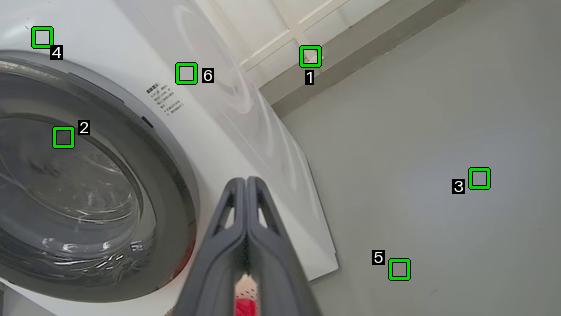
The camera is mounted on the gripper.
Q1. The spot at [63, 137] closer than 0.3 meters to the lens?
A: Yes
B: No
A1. B

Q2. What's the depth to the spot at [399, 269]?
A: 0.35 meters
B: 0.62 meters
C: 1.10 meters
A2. B

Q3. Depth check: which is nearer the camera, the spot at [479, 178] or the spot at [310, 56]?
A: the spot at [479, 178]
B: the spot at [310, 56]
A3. A

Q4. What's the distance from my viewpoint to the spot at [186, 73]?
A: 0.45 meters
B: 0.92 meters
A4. A

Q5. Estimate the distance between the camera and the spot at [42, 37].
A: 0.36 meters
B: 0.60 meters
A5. A

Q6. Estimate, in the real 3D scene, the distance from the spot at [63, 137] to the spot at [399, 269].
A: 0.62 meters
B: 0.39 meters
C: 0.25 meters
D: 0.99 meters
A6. A

